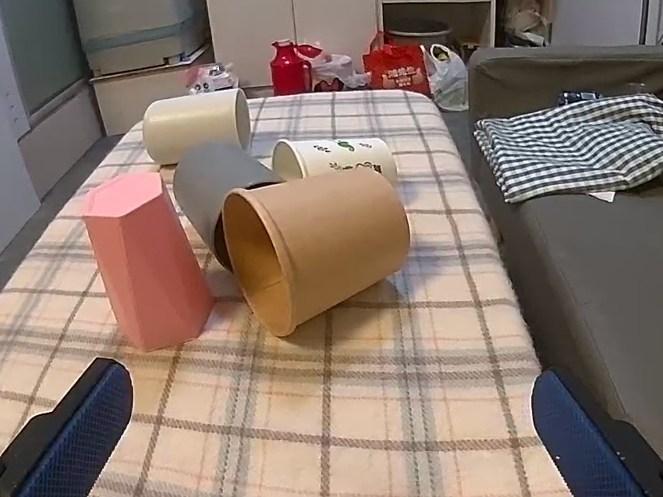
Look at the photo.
A caption banner slides in from one edge of the photo. From which edge, top or bottom, must it come to cover the brown paper cup at (306, 242) before the printed white cup at (297, 161)?
Answer:
bottom
Which side edge of the frame is the grey cup at (210, 168) farthest from: right or left?
Answer:
right
If someone blew on the grey cup at (210, 168) from the side facing away from the middle of the photo, which way would it drift in the image, right or left?
Answer:
right
